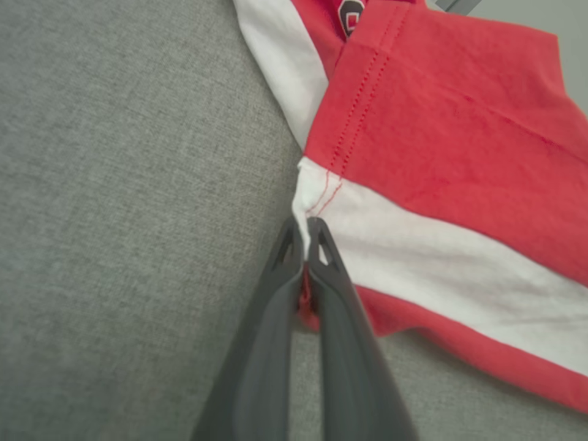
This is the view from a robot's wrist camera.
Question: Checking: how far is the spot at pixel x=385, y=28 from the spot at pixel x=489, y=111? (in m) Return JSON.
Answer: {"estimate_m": 0.061}

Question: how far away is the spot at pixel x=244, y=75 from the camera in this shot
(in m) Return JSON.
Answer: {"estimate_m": 0.127}

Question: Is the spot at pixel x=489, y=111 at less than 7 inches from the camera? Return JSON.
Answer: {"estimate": true}

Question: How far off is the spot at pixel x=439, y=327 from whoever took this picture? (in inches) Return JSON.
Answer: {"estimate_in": 4.6}

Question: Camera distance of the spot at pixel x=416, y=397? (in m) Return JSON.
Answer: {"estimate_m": 0.117}

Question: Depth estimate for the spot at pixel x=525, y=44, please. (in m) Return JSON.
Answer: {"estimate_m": 0.130}

